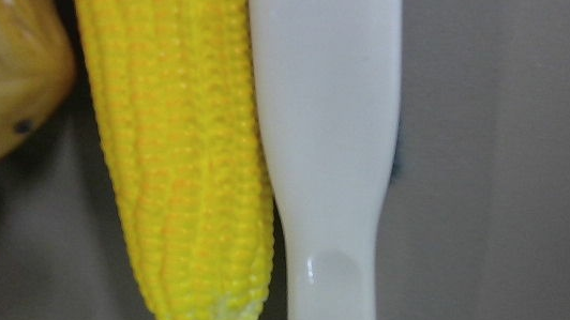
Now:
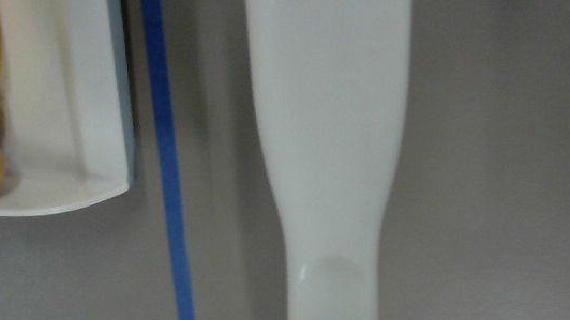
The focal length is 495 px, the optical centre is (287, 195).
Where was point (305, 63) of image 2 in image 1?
moved
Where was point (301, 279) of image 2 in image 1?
moved
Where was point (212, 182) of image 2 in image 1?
out of view
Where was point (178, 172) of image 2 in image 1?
out of view
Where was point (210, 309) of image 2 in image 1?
out of view
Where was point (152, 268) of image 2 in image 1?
out of view
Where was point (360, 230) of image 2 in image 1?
moved
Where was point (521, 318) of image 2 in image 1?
out of view
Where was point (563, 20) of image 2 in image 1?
out of view
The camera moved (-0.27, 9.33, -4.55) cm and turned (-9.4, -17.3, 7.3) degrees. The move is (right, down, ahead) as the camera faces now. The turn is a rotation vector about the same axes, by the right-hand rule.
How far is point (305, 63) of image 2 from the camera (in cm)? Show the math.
Match in image 1: it moved, so can't triangulate
Depth ≈ 11.1 cm
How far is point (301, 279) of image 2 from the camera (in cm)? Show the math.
Match in image 1: it moved, so can't triangulate
Depth ≈ 12.5 cm
